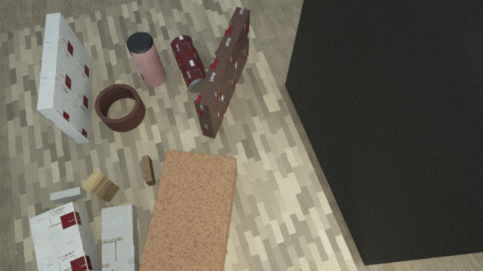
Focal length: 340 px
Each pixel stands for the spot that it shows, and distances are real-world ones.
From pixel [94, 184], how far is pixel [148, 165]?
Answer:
0.112 m.
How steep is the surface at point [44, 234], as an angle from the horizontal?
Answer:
0°.
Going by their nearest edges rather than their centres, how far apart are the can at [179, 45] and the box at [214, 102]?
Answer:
0.025 m.
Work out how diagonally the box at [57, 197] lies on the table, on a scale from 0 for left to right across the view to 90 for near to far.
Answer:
13°.
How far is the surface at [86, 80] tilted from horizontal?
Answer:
90°.
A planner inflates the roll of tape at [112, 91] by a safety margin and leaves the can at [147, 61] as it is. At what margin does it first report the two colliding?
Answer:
0.036 m.
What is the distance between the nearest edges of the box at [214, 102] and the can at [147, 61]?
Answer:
0.132 m.
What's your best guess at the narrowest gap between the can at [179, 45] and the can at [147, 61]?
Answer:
0.033 m.
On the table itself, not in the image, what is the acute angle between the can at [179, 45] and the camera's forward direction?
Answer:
22°.
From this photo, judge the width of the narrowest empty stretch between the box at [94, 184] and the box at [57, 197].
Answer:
0.035 m.
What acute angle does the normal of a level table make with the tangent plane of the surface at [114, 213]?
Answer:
90°.
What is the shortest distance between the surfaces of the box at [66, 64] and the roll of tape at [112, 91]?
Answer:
0.026 m.
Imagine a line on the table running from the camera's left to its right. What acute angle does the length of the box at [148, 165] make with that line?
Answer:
75°.
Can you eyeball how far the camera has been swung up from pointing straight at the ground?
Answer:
23°.
